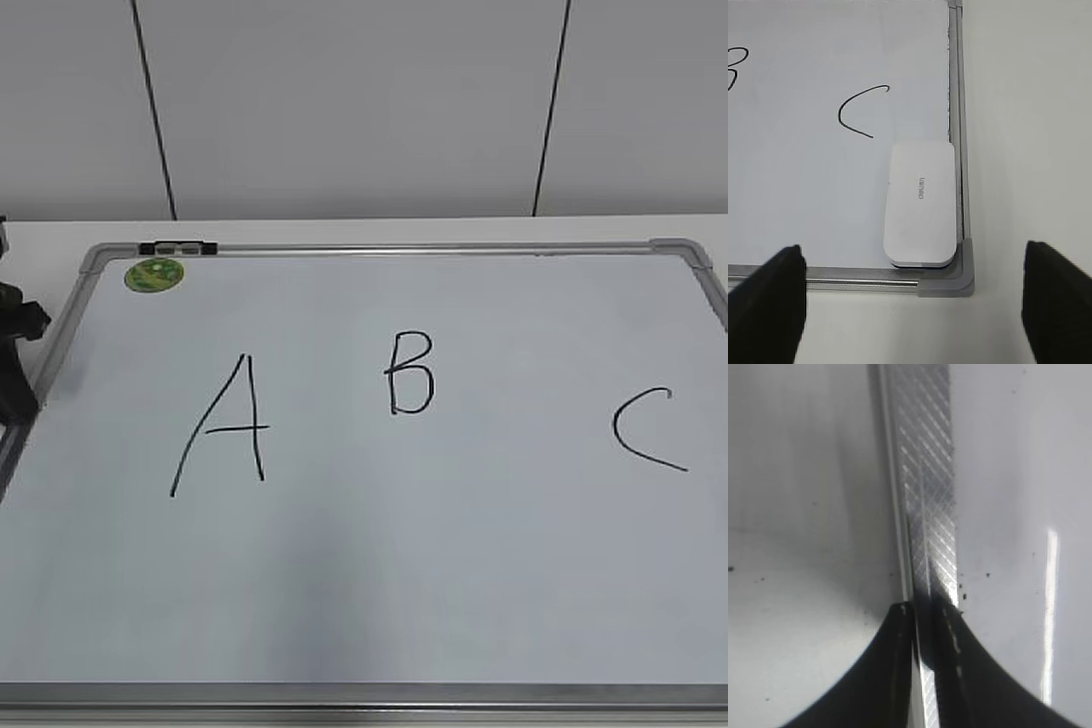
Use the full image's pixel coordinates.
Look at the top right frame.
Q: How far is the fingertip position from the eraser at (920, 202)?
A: I'd put it at 9.6 inches.
